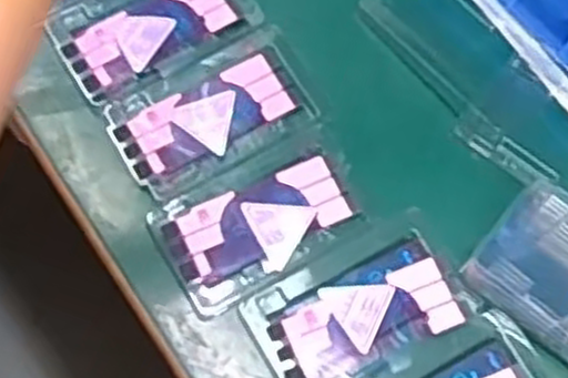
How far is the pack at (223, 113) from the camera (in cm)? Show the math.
Edges: (124, 160), (295, 71)
Real size ~ 12.3 cm
Size in the image = sqrt((295 - 124)**2 + (160 - 71)**2) = 193 px
Focal length ~ 880 px
Depth = focal length * real size / size in the image = 880 * 12.3 / 193 = 56.1 cm
